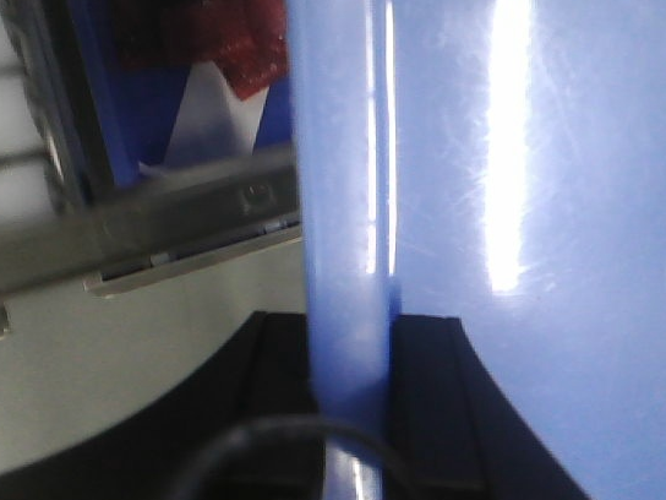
<question>How far away from the viewer does the point at (x=653, y=371) sit?
A. 16.3cm
B. 11.5cm</question>
<answer>A</answer>
<question>I need to know: is the point at (x=400, y=435) nearer the camera than the point at (x=54, y=260) is?
A. Yes
B. No</question>
<answer>A</answer>
<question>Find which of the point at (x=596, y=297) and the point at (x=446, y=70) lies farther from the camera.
A. the point at (x=596, y=297)
B. the point at (x=446, y=70)</question>
<answer>A</answer>
<question>Depth reading at the point at (x=230, y=200)?
A. 38.9cm
B. 27.3cm</question>
<answer>B</answer>
